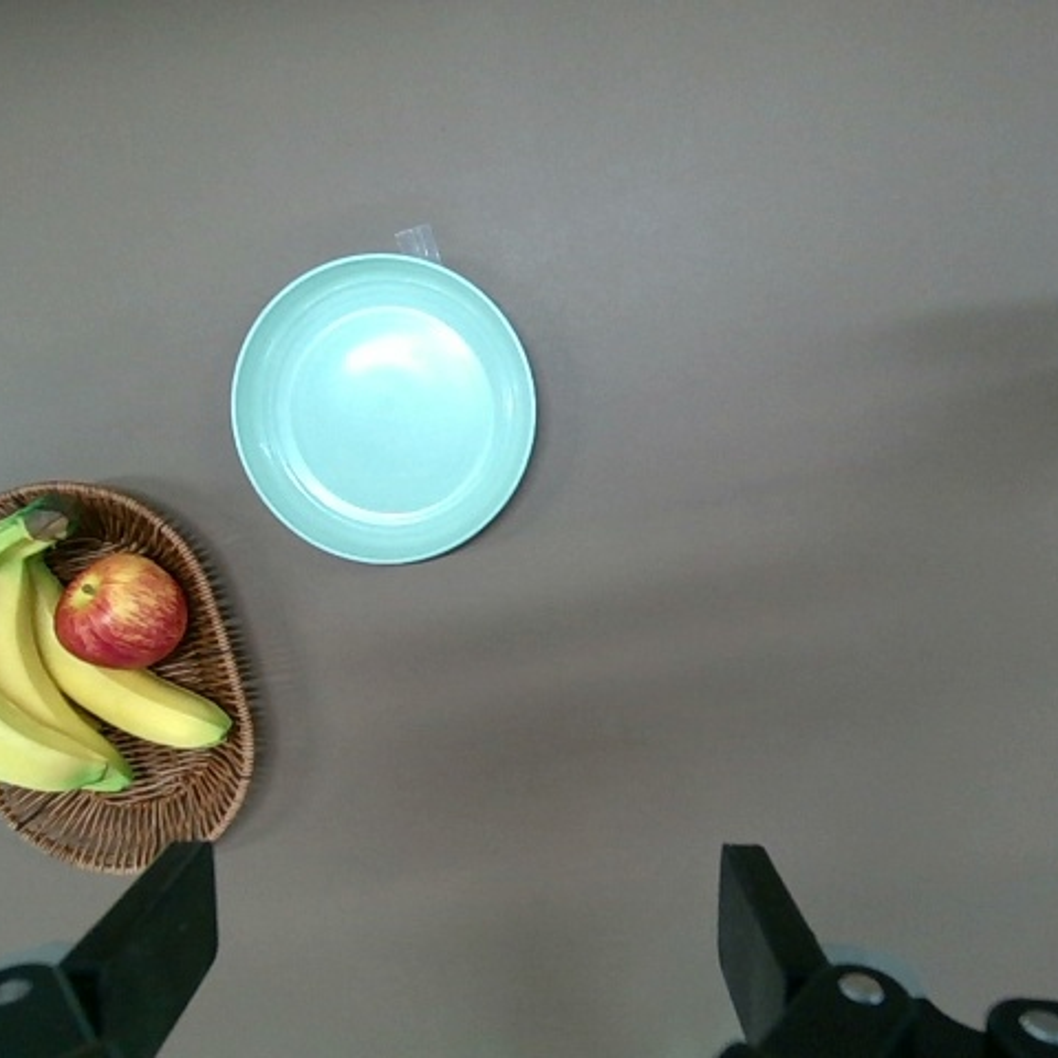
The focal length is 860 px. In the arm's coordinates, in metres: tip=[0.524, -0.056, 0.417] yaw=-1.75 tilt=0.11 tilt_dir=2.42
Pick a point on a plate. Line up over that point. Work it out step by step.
Plate: at (382, 375)
Where the gripper would land: (543, 519)
Error right in the image ≈ -0.106 m
Error up in the image ≈ 0.098 m
Image right, in the arm's axes = (cos(yaw), sin(yaw)) = (cos(-1.75), sin(-1.75)) = (-0.178, -0.984)
Image up, in the arm's axes = (-sin(yaw), cos(yaw)) = (0.984, -0.178)
Move = error right * image right + error up * image up = -0.106 * (-0.178, -0.984) + 0.098 * (0.984, -0.178) = (0.115, 0.087) m
New position = tip + move = (0.524, -0.056) + (0.115, 0.087) = (0.639, 0.031) m
Distance to move = sqrt(0.115^2 + 0.087^2) = 0.144 m
Lined up before moving (within 0.02 m)? 0.144 >= 0.02, so no
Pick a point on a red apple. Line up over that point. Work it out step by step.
Red apple: at (117, 618)
Where the gripper would land: (543, 519)
Error right in the image ≈ -0.263 m
Error up in the image ≈ -0.049 m
Image right, in the arm's axes = (cos(yaw), sin(yaw)) = (cos(-1.75), sin(-1.75)) = (-0.178, -0.984)
Image up, in the arm's axes = (-sin(yaw), cos(yaw)) = (0.984, -0.178)
Move = error right * image right + error up * image up = -0.263 * (-0.178, -0.984) + (-0.049) * (0.984, -0.178) = (-0.001, 0.268) m
New position = tip + move = (0.524, -0.056) + (-0.001, 0.268) = (0.523, 0.212) m
Distance to move = sqrt((-0.001)^2 + 0.268^2) = 0.268 m
Lined up before moving (within 0.02 m)? 0.268 >= 0.02, so no
